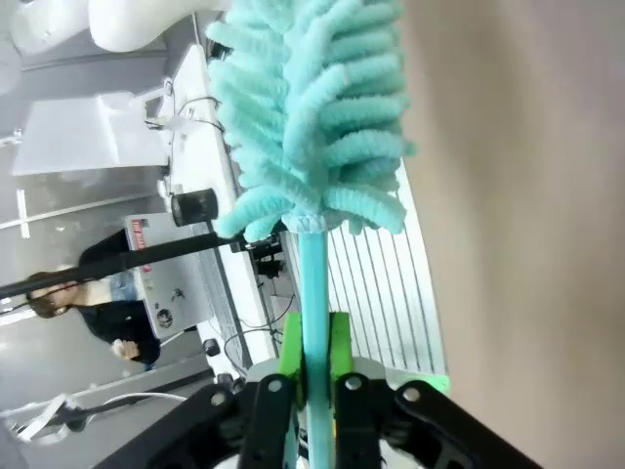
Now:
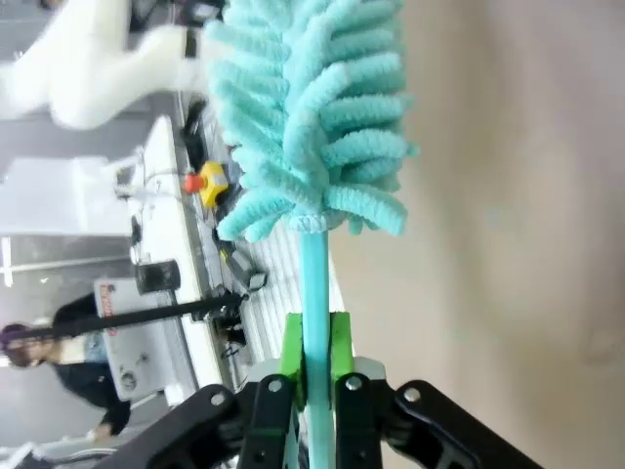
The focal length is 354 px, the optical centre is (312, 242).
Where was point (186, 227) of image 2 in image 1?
[223, 151]
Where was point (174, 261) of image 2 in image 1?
[211, 189]
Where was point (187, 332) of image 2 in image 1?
[226, 264]
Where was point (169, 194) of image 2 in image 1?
[204, 121]
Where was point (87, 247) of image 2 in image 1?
[109, 188]
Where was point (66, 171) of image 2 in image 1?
[91, 108]
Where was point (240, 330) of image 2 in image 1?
[278, 261]
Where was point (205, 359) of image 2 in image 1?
[245, 290]
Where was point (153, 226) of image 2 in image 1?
[185, 155]
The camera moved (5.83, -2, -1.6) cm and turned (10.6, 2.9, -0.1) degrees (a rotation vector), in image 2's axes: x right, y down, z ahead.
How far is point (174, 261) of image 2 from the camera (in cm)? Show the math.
Same point in image 1: (211, 189)
Lens distortion: too large to triangulate
Estimated depth ~ 82.6 cm
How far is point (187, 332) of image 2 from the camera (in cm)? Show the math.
Same point in image 1: (226, 264)
Lens distortion: too large to triangulate
Estimated depth ~ 82.4 cm
